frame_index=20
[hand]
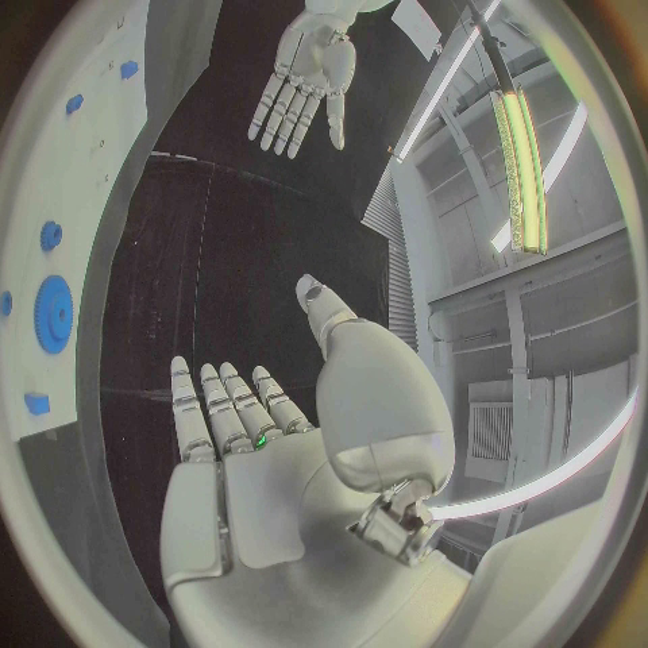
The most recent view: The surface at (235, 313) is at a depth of 72.7 cm.
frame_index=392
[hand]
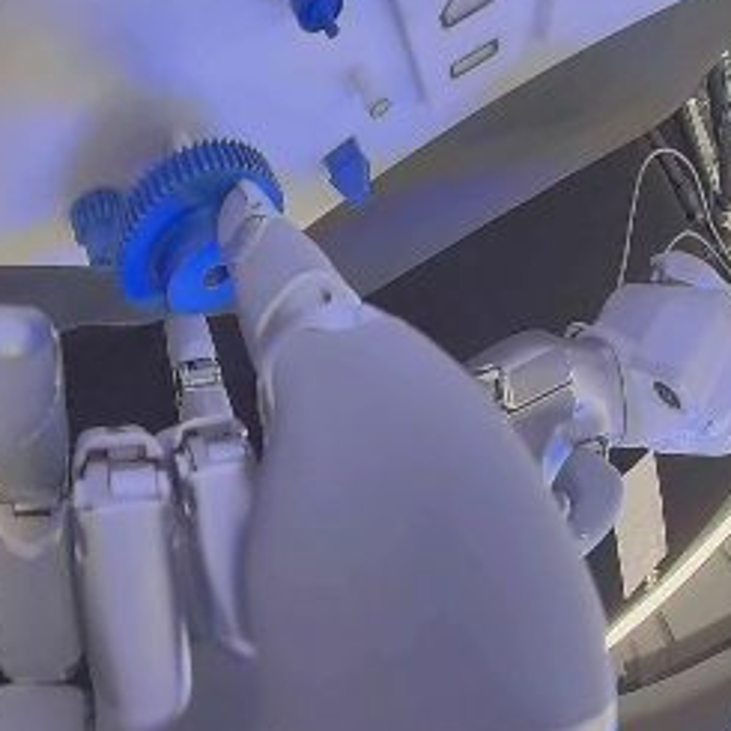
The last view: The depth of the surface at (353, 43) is 13.5 cm.
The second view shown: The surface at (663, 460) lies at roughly 108.2 cm from the camera.
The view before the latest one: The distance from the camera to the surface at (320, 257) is 91.5 cm.
